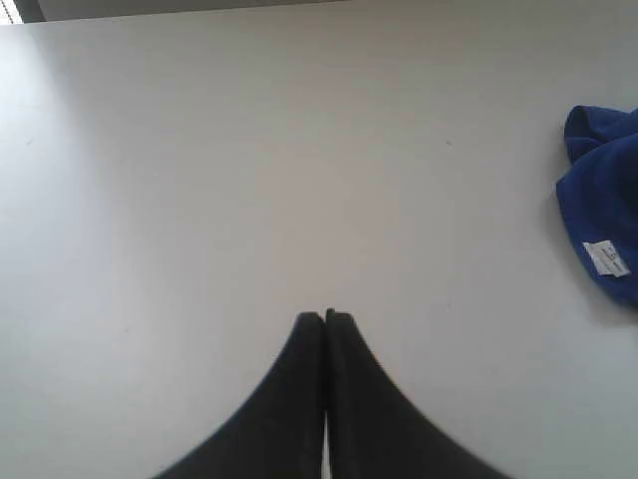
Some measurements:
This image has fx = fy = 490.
- Quick one: left or right to back the gripper off from the tag?
= left
- The towel seen at (604,215): move left or right to align with the gripper?
= left
- With a forward move of 12 inches, do the fingertips end up beyond where they'd be level with the towel seen at (604,215)? Write 1 for yes and 0 for no.
= 1
- If we drive the gripper forward 8.6 inches, do the fingertips go past the point where they'd be even with the tag? Write 1 for yes and 0 for no.
= 1
